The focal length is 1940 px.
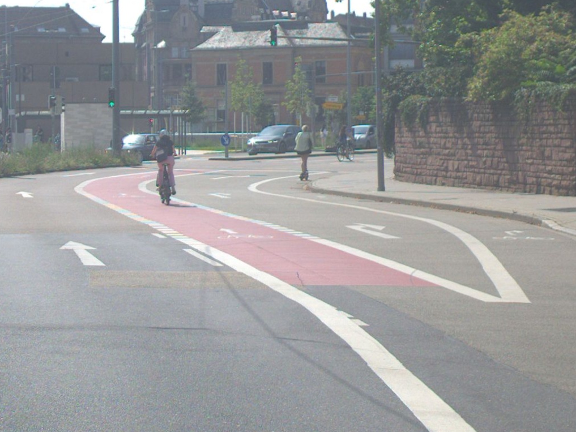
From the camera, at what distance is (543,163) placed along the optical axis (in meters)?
45.7

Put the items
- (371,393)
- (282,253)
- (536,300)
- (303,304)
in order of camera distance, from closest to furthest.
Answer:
(371,393) → (303,304) → (536,300) → (282,253)

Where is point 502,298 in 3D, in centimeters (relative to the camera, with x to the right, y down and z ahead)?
(203, 77, 1846)

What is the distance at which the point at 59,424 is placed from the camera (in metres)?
9.91

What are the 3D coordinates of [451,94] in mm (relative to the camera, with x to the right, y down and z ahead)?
(4526, -3340, 53995)

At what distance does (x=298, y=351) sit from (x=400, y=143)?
3691 cm

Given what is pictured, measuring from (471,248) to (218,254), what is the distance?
3.73 meters

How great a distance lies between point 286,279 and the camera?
19.5 meters

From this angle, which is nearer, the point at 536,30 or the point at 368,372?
the point at 368,372

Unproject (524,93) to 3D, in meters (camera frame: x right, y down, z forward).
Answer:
(5.70, -2.92, 46.93)

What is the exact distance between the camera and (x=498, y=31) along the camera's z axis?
48198mm

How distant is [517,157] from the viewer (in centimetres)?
4763

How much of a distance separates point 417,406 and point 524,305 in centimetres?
679

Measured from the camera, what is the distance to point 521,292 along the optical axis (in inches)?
751

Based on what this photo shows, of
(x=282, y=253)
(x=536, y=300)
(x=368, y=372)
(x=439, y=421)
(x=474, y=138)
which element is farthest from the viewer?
(x=474, y=138)

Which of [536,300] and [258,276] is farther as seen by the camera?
[258,276]

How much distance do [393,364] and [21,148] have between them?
181ft

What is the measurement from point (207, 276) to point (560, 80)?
83.2ft

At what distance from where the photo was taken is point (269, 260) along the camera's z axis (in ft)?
72.6

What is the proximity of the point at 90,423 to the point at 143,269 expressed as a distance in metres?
10.6

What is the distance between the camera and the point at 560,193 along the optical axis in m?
40.1

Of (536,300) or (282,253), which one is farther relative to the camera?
(282,253)

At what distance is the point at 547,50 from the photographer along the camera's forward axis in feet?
152
